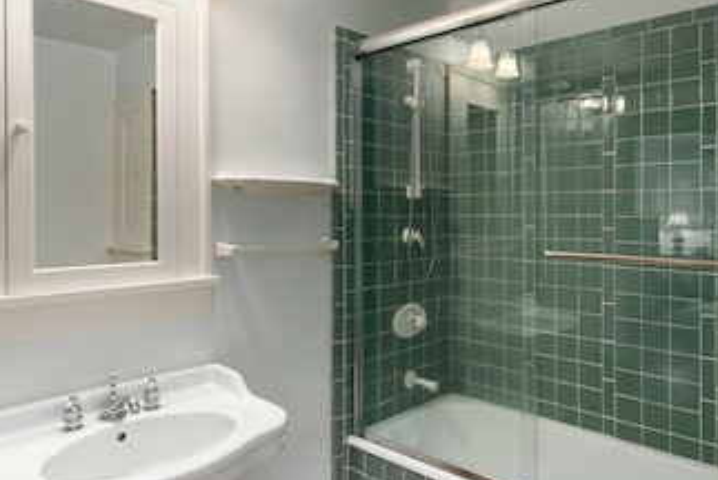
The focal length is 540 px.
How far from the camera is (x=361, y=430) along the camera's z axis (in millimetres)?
2234

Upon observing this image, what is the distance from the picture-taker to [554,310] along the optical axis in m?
2.32

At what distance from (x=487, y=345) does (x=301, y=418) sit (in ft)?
2.95

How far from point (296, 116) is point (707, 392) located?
190 cm

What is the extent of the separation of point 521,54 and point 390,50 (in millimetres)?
519

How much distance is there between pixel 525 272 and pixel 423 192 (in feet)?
1.86

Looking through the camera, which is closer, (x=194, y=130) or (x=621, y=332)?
(x=194, y=130)

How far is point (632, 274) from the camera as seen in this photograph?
2.18 meters

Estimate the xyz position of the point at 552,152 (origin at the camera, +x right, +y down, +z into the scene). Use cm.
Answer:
(84, -38, 226)

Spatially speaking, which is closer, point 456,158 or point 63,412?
point 63,412

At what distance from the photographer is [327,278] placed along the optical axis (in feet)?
7.14

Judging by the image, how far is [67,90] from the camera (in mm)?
1512

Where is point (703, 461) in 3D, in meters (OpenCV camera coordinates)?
(1.34, 0.85, 2.04)

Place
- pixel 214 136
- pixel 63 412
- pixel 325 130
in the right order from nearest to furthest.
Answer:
pixel 63 412 < pixel 214 136 < pixel 325 130

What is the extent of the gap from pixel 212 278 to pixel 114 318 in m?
0.31

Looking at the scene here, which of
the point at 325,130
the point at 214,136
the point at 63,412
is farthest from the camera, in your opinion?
the point at 325,130

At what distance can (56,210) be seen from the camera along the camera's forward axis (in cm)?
150

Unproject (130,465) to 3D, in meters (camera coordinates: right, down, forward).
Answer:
(-0.61, 0.60, 1.52)

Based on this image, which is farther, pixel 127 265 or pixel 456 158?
pixel 456 158

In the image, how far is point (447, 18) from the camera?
6.14ft

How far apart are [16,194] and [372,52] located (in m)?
1.36

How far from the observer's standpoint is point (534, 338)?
2.32m

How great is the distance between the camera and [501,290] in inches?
93.8
